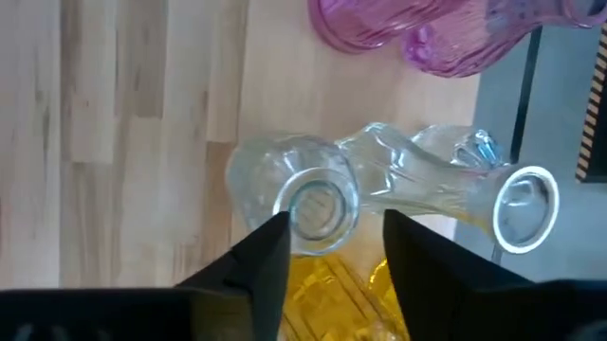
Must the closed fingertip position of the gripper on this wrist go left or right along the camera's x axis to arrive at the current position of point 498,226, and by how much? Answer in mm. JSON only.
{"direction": "right", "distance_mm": 61}

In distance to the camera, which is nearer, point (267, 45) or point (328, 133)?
point (267, 45)

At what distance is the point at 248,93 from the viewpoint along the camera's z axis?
0.200 m

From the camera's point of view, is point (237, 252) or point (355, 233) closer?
point (237, 252)

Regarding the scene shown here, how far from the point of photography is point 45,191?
291mm

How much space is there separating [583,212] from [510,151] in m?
0.784

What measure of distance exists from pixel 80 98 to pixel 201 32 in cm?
13.2

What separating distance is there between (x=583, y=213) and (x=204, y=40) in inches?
95.80

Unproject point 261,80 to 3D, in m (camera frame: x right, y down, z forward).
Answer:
(-0.031, -0.059, 0.201)

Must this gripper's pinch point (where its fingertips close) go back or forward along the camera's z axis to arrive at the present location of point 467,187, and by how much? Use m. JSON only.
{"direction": "forward", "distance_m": 0.028}

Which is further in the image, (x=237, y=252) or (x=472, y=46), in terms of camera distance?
(x=472, y=46)

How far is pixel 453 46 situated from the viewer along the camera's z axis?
18.8 centimetres

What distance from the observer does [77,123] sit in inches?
11.45

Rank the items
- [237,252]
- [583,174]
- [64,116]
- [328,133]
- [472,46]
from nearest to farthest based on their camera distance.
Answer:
[237,252], [472,46], [328,133], [64,116], [583,174]

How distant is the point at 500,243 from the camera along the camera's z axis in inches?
4.53

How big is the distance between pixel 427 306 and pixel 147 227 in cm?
32.3

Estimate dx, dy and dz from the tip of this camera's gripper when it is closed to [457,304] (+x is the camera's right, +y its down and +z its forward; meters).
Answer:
(0.020, 0.009, -0.047)

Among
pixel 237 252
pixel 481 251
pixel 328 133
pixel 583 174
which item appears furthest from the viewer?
pixel 583 174

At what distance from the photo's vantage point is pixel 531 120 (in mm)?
1630

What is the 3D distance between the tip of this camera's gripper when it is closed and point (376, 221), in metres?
0.145

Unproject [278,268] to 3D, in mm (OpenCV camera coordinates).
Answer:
(-8, 25, 79)

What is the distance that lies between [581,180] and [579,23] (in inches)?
90.20

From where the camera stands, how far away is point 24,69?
0.272 metres

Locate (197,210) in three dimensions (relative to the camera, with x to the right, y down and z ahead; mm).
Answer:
(-123, 44, 340)

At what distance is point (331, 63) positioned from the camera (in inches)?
8.42

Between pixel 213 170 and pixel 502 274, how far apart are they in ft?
1.028

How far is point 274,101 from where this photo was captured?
20.5 cm
